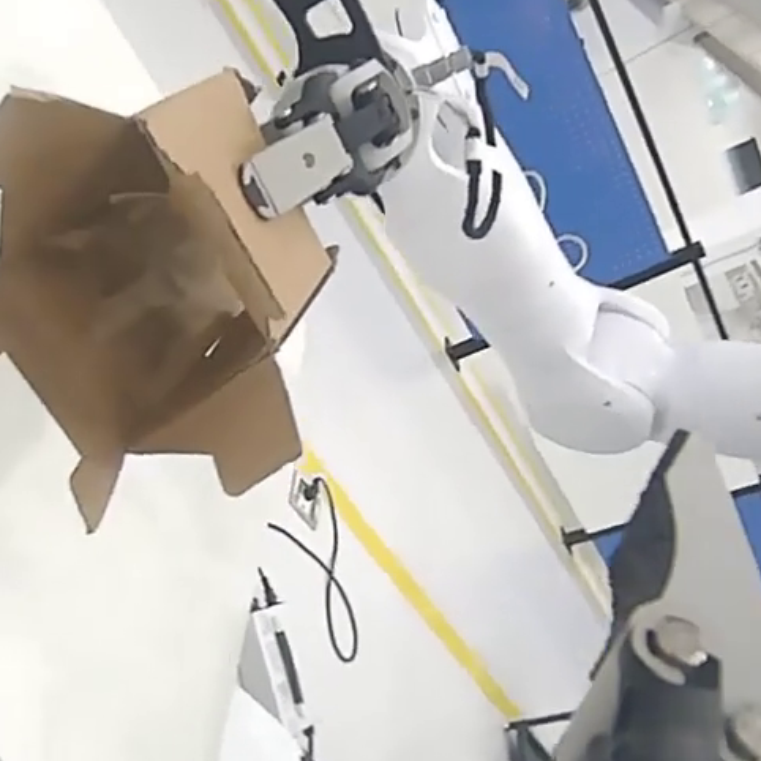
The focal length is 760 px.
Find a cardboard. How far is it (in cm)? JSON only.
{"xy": [141, 294], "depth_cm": 31.4}
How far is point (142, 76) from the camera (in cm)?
68.2
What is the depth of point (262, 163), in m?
0.25
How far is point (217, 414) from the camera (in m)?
0.25
